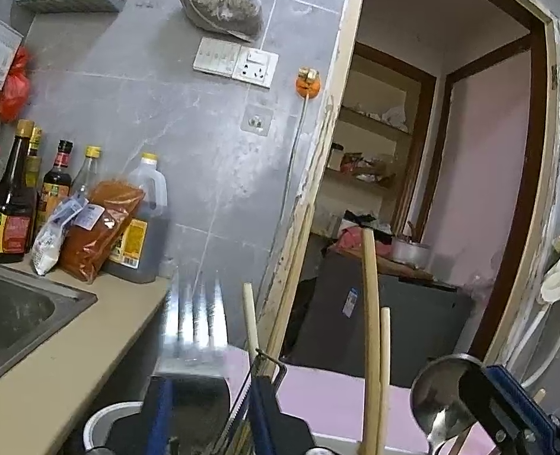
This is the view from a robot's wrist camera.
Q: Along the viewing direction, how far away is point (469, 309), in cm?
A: 129.9cm or so.
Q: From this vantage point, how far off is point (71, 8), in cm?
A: Looks like 65.7cm.
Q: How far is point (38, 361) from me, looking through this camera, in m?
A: Its depth is about 0.295m.
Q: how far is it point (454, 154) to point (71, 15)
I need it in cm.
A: My estimate is 181.1cm.
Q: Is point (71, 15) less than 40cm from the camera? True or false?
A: False.
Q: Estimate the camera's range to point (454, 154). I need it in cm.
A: It's 179.9cm away.
